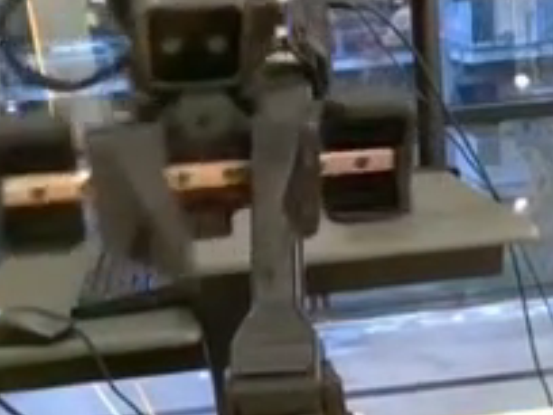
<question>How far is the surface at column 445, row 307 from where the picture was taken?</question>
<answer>I'd estimate 3.705 metres.</answer>
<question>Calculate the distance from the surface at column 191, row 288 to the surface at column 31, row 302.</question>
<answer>0.232 metres</answer>
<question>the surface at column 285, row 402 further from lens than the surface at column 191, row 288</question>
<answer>no</answer>
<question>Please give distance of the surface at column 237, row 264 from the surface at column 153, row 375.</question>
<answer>Roughly 0.171 metres.</answer>
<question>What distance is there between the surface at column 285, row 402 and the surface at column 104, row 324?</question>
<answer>Close to 0.492 metres.</answer>
